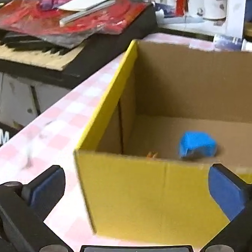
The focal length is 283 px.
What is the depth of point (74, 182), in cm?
31.5
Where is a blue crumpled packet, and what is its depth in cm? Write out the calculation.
Position in the image: (197, 144)
Edges: (178, 145), (218, 145)
Size in pixels = 218 - 178 = 40 px
True size ≈ 4.9 cm
Distance from the camera = focal length · true size / size in pixels = 283 · 4.9 / 40 = 34.7 cm
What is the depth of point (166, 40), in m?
0.688
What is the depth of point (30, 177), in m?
0.319
